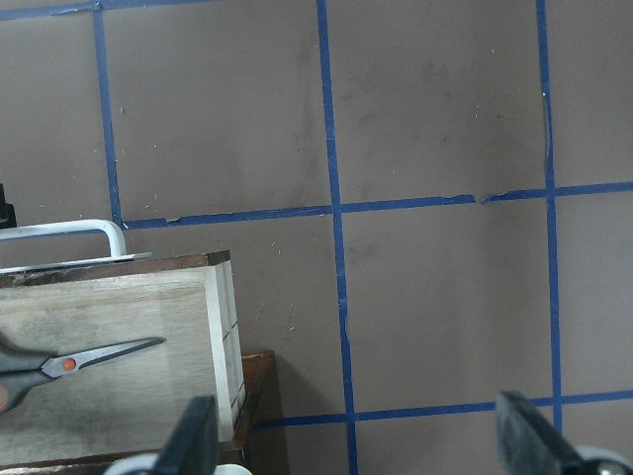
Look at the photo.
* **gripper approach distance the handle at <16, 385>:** 209 mm
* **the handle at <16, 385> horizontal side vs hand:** left
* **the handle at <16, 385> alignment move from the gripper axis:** 265 mm to the left / 87 mm down
